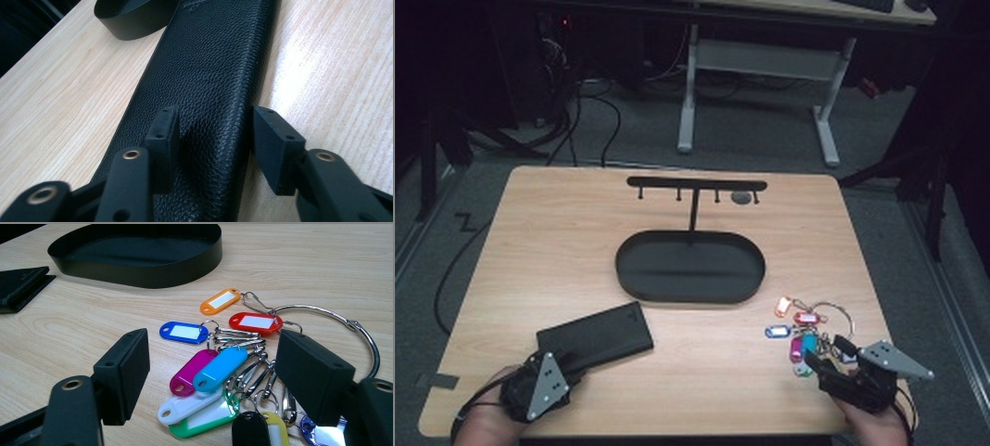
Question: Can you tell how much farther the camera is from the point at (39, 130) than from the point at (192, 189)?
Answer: 5.4 inches.

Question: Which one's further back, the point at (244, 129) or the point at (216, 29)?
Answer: The point at (216, 29).

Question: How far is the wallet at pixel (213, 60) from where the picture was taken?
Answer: 4.8 inches.

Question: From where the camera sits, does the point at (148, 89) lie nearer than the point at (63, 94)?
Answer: Yes.

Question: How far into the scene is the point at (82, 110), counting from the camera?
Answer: 8.0 inches.

